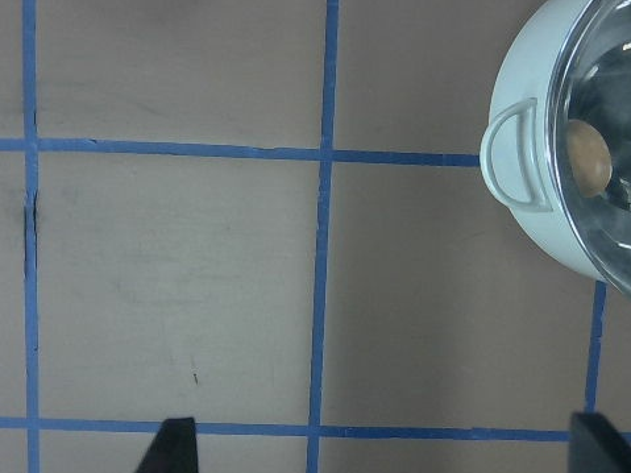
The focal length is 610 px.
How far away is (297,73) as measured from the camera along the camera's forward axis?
49.2 cm

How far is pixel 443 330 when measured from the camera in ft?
1.721

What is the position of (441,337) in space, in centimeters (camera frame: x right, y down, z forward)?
(10.9, 8.7, 52.6)

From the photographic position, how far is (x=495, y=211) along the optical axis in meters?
0.509

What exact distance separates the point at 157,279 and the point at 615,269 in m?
0.350

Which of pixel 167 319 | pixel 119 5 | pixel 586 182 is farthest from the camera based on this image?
pixel 167 319

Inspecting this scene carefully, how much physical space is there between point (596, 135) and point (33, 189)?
0.442 m

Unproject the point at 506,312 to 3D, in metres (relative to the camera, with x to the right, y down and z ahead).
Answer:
(0.164, 0.066, 0.522)

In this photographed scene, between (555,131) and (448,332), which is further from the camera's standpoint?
(448,332)

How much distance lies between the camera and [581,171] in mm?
421

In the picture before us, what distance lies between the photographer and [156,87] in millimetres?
493

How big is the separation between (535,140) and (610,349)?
0.808ft

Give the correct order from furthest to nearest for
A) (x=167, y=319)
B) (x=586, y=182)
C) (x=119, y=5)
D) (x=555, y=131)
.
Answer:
(x=167, y=319) > (x=119, y=5) > (x=586, y=182) > (x=555, y=131)

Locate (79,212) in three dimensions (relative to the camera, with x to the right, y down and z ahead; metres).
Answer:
(-0.195, -0.020, 0.509)

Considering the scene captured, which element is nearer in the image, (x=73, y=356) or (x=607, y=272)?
(x=607, y=272)

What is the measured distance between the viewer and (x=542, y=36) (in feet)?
1.325

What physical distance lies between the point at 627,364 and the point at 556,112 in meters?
0.278

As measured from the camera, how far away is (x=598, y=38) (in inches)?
17.30

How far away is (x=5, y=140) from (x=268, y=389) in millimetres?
300

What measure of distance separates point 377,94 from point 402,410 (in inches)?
10.70

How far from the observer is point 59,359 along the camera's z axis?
52.8cm

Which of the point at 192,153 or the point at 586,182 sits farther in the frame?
the point at 192,153

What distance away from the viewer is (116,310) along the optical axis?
0.521m
